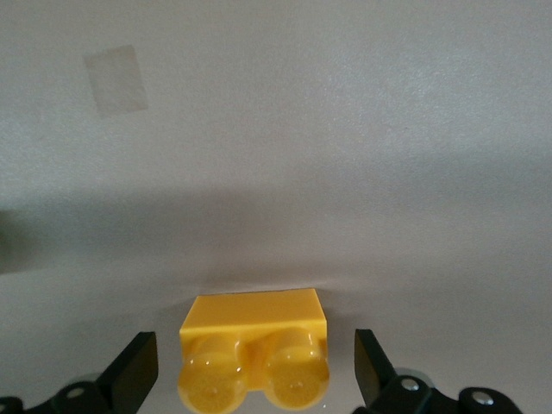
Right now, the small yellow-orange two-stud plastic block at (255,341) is 2.3 cm from the gripper tips.
